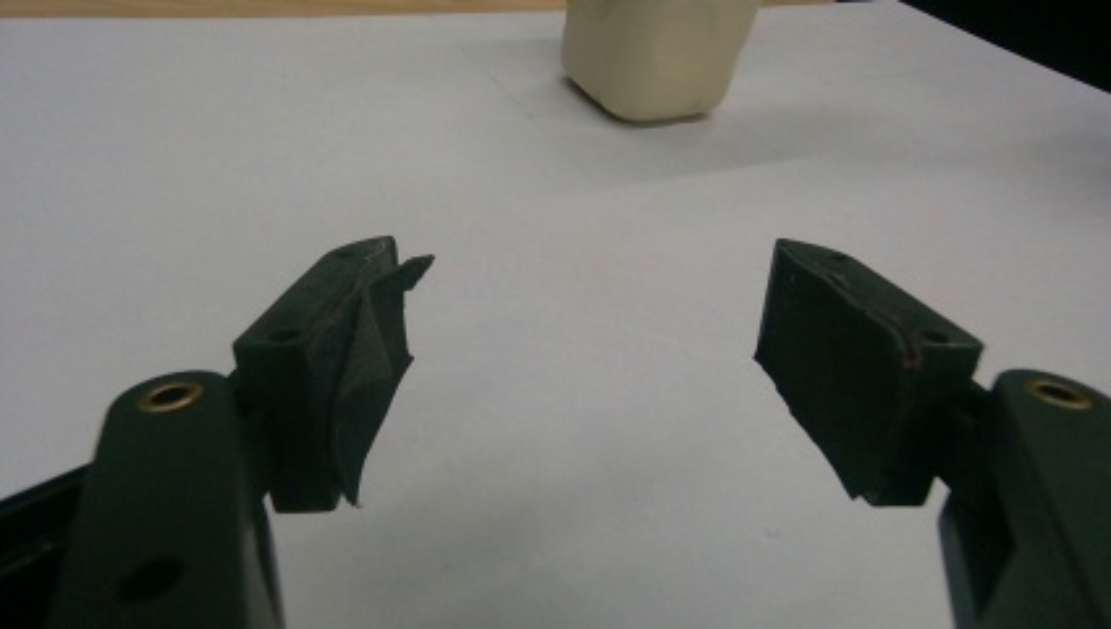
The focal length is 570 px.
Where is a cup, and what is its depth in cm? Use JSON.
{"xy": [656, 61], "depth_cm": 28.5}
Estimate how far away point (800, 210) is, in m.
0.279
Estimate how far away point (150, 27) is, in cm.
31.8
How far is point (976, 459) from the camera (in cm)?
7.1
